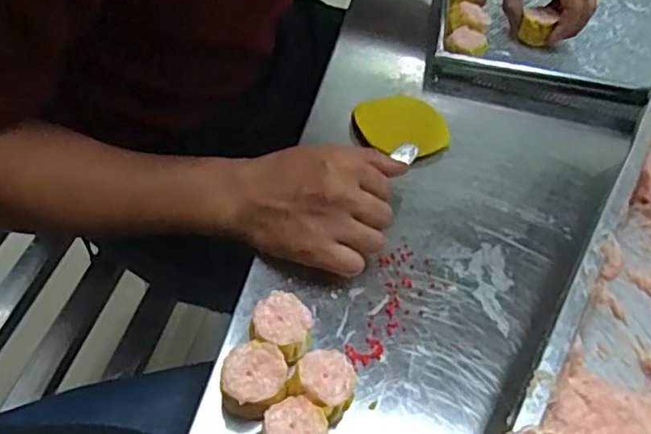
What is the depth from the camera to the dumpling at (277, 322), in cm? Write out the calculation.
Edge pixels: (253, 309), (309, 345)
True size across the line of sight ≈ 4.3 cm
Apparent size = √((309 - 253)² + (345 - 309)²) = 67 px
Focal length ≈ 640 px
Depth = focal length × true size / apparent size = 640 × 4.3 / 67 = 41.1 cm
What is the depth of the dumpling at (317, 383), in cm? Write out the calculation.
Edge pixels: (296, 362), (350, 405)
True size across the line of sight ≈ 4.2 cm
Apparent size = √((350 - 296)² + (405 - 362)²) = 69 px
Depth = focal length × true size / apparent size = 640 × 4.2 / 69 = 39.0 cm
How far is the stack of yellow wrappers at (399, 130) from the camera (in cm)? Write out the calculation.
Edge pixels: (355, 105), (448, 147)
True size across the line of sight ≈ 9.1 cm
Apparent size = √((448 - 355)² + (147 - 105)²) = 102 px
Depth = focal length × true size / apparent size = 640 × 9.1 / 102 = 57.1 cm
